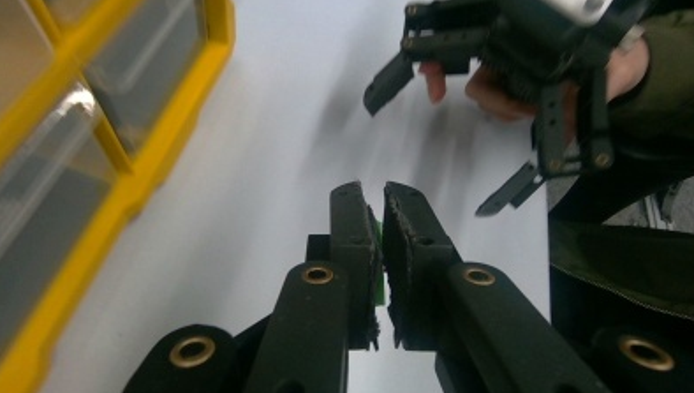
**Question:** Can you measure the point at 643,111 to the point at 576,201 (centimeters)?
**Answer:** 21.8

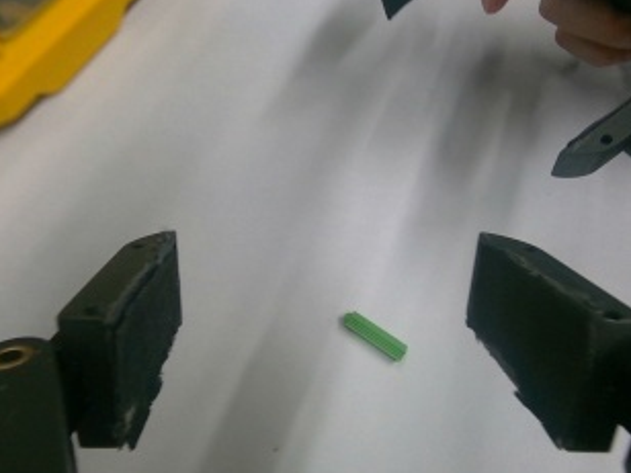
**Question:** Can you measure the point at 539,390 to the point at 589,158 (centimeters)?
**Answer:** 8.9

